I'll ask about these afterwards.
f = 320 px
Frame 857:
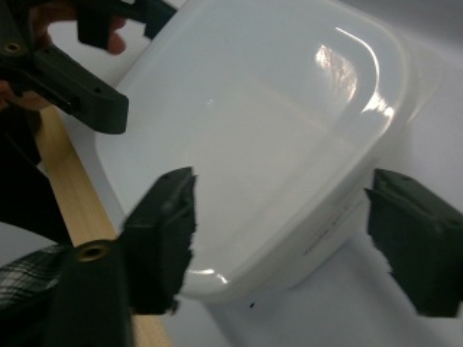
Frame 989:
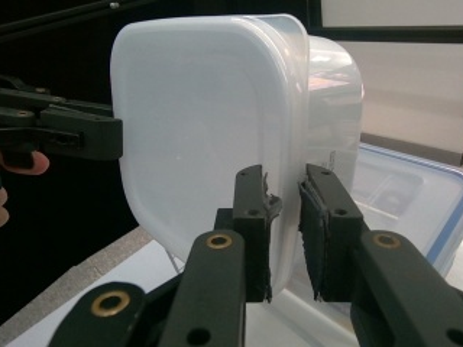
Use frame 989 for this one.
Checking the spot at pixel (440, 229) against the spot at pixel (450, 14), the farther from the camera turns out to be the spot at pixel (450, 14).
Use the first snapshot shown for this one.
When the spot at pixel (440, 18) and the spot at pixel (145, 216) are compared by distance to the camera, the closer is the spot at pixel (145, 216).
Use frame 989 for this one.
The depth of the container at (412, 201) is 0.195 m.
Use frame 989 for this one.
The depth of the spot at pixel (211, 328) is 0.047 m.
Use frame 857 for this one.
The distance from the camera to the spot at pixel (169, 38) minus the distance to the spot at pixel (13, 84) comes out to 0.044 m.
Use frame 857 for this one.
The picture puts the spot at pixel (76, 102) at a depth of 0.133 m.
